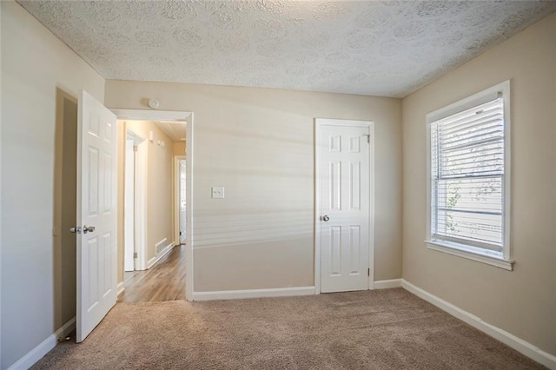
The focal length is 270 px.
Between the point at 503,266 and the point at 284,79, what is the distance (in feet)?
8.47

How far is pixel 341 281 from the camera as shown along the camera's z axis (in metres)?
3.29

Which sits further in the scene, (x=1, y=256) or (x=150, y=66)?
(x=150, y=66)

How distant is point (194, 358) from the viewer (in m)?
1.98

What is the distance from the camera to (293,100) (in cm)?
321

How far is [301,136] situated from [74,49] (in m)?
2.29

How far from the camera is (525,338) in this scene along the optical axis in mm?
2031

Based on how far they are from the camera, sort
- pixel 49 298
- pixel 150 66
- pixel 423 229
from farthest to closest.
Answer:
pixel 423 229
pixel 150 66
pixel 49 298

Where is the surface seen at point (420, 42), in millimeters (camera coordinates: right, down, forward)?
(1130, -1130, 2166)

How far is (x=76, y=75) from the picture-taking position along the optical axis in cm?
238

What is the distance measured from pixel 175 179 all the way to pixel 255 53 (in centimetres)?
452

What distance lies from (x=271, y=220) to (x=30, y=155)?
216 cm

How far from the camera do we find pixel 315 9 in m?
1.78

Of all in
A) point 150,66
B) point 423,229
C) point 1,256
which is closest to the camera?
point 1,256

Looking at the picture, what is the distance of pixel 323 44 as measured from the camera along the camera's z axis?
2.21m

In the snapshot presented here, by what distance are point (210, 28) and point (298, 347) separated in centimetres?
250

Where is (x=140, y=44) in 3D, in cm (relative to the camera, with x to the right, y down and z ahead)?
(-112, -114, 222)

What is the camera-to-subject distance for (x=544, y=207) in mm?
1909

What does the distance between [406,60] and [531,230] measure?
1.69 meters

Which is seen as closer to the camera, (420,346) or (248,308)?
(420,346)

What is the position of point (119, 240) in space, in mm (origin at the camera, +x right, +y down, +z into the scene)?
(-1868, 650, 3207)

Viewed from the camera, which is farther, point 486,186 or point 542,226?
point 486,186

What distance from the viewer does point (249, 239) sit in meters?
3.11
